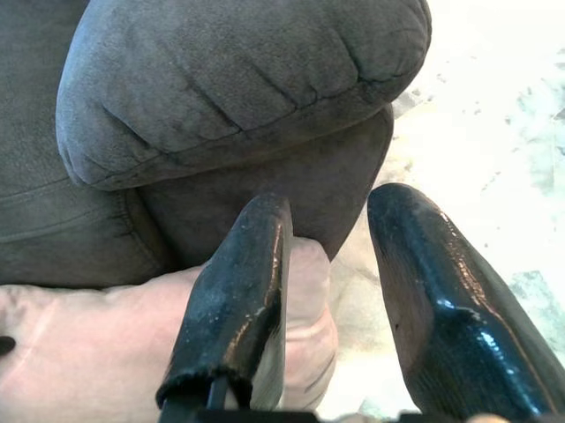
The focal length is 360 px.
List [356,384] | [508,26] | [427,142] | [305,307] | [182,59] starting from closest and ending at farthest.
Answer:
[182,59], [305,307], [356,384], [427,142], [508,26]

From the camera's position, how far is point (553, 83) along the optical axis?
0.989m

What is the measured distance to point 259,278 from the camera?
60 millimetres

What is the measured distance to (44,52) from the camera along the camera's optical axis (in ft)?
1.119

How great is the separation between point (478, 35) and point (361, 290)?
95.6 centimetres

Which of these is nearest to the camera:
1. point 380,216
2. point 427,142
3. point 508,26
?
point 380,216

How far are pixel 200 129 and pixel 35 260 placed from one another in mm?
257

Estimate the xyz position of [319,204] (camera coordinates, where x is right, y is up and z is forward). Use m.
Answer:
(0.035, -0.001, 0.343)

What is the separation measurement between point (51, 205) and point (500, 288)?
1.115 feet

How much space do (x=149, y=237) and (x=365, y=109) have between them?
0.827 feet

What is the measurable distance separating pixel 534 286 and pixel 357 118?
0.658 m

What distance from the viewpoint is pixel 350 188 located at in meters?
0.332

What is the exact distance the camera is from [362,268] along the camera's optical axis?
69.1cm

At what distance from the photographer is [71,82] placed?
0.737 feet

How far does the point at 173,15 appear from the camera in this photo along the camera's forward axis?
7.58 inches

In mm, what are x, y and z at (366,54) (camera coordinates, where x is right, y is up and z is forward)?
(45, 81, 192)

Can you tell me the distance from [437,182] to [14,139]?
76.3 centimetres

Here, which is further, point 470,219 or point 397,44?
point 470,219

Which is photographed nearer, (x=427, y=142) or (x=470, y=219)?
(x=470, y=219)

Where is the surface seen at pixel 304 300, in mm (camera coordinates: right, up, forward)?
(23, -107, 386)

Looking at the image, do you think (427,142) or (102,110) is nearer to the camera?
(102,110)

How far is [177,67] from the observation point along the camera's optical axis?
0.629 feet

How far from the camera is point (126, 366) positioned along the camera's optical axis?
1.137 ft
